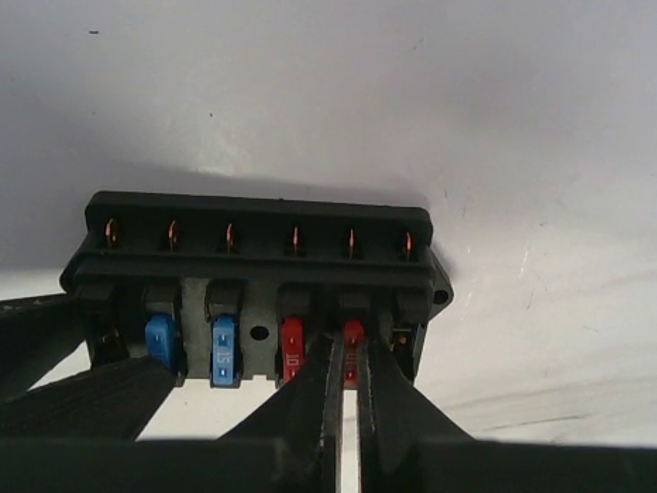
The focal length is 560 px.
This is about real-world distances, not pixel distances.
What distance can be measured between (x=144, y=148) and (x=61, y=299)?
0.045 metres

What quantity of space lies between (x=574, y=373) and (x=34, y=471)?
201 mm

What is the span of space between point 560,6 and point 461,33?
2.4 cm

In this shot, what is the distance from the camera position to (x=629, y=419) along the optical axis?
0.698 feet

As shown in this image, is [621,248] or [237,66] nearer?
[237,66]

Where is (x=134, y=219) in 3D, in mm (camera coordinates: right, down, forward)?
(-51, -7, 150)

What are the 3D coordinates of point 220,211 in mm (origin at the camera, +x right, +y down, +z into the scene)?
(-28, -9, 150)

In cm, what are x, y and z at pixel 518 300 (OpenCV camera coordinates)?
(6.3, 1.8, 18.0)

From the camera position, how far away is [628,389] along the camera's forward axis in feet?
0.669

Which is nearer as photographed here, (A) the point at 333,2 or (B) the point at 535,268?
(A) the point at 333,2

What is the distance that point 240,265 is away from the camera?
0.143 m

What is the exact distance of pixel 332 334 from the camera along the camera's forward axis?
140 millimetres

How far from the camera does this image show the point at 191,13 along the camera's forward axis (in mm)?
133

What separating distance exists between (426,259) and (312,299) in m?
0.034

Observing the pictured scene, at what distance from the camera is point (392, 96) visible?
14.4cm

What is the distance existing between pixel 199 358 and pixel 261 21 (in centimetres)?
8.8

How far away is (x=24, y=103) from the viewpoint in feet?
0.467

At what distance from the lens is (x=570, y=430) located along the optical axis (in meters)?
0.214

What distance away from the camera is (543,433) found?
0.215 meters

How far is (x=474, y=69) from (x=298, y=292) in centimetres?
7.2
